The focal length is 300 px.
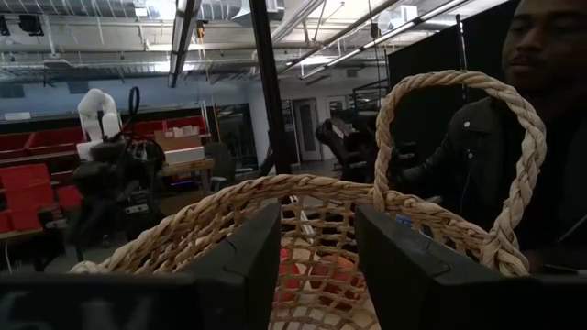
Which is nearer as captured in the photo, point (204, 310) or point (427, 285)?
point (204, 310)

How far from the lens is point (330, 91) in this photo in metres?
4.86

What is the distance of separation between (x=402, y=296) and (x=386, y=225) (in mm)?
20

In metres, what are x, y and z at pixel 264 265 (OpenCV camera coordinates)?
(-0.007, 0.023, 0.071)

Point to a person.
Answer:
[514, 137]

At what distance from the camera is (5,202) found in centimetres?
167.1

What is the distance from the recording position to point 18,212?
171.4 centimetres

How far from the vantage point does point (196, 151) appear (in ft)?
8.45

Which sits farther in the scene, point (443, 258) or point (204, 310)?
point (443, 258)

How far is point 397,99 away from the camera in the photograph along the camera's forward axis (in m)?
0.24

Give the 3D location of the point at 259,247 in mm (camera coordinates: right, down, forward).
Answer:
(-9, 19, 69)

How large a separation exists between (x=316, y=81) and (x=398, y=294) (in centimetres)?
498.6

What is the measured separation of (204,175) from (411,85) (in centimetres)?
251.0

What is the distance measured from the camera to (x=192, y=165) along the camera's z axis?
245.5 cm

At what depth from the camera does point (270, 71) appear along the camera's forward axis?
0.72 meters

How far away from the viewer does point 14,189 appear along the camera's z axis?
5.556 feet

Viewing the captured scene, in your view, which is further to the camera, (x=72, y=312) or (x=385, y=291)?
(x=385, y=291)
